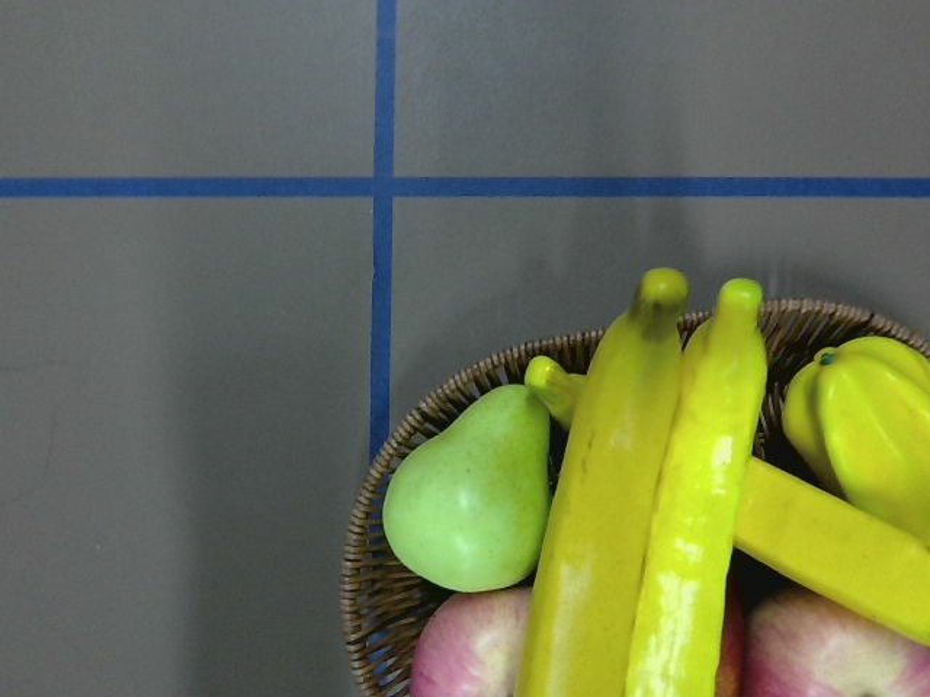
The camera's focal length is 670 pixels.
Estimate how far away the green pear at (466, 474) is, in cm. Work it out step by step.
Real span ≈ 7.4 cm
Opposite edges: (466, 410), (466, 591)
Span in pixels = 591 − 410 = 181 px
Depth = focal length × real span / span in pixels = 670 × 7.4 / 181 = 27.4 cm
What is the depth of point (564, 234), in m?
0.343
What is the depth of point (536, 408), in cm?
29.2
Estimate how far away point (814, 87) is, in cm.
34.3
